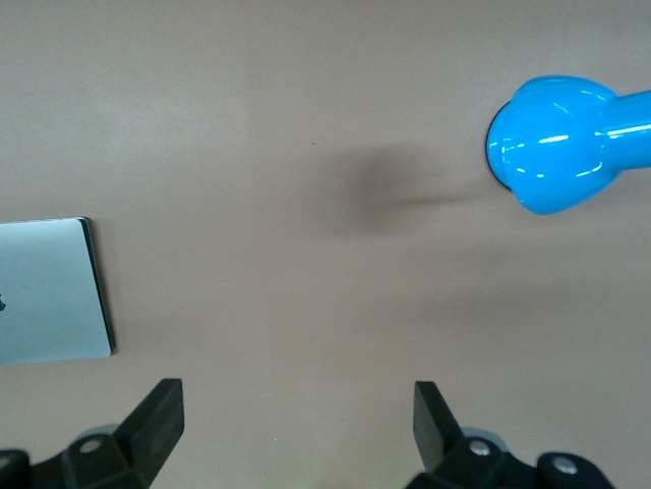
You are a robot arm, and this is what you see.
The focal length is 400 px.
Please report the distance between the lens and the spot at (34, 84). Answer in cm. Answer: The spot at (34, 84) sits about 52.1 centimeters away.
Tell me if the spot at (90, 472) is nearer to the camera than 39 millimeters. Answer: No
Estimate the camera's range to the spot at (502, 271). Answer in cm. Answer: About 58.3 centimeters.
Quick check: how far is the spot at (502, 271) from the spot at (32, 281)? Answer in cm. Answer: About 68.9 centimeters.
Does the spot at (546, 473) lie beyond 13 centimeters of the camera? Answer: No
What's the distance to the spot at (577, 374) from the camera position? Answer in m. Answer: It's 0.619 meters away.
